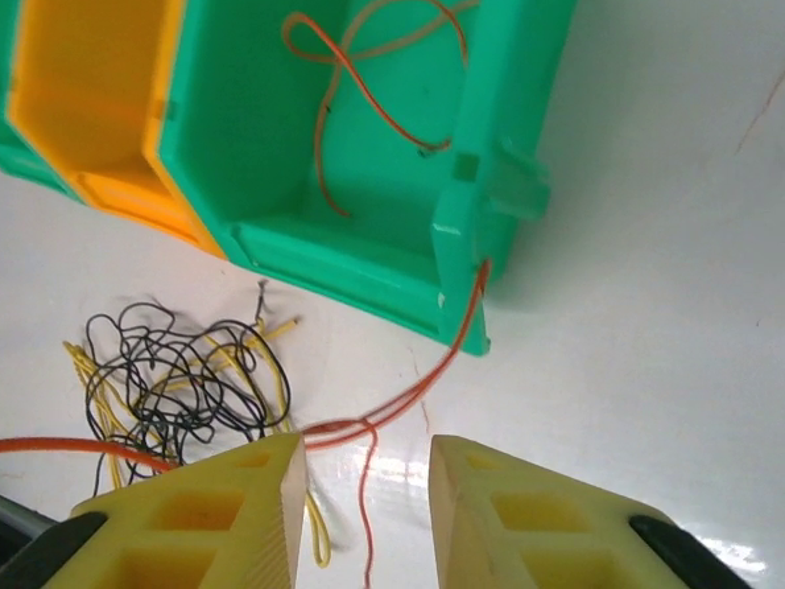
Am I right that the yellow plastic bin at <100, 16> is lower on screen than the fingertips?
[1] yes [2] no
2
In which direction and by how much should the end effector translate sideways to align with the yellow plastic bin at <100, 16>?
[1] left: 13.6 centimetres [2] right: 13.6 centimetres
1
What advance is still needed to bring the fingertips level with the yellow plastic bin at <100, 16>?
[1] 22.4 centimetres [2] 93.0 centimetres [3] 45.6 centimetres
1
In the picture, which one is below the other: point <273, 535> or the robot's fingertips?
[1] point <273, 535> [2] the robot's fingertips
1
